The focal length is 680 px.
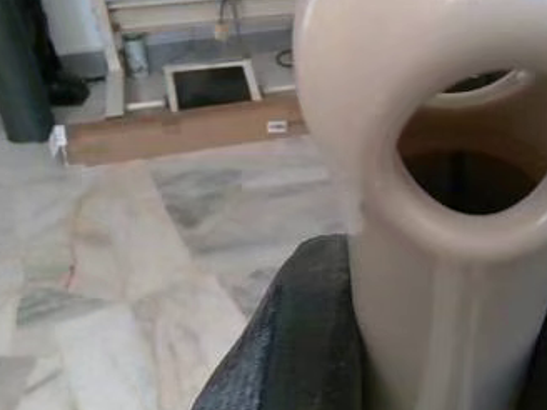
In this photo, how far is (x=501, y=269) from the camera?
0.192 ft

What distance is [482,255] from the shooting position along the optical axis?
0.06 m

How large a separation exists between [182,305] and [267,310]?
47.54 inches

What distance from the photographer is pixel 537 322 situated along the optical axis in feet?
0.22

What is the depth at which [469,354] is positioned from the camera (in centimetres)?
6.7

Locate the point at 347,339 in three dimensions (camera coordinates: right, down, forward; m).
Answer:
(0.008, 0.015, 0.073)

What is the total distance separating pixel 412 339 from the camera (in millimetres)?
67

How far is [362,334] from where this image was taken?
0.238 ft

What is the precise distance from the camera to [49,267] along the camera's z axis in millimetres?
1406

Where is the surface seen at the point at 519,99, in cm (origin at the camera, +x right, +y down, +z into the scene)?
(2.3, -1.0, 6.3)

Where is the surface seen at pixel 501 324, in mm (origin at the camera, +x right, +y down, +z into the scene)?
(22, 12, 63)

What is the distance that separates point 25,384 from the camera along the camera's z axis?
45.10 inches

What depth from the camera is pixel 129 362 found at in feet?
3.82
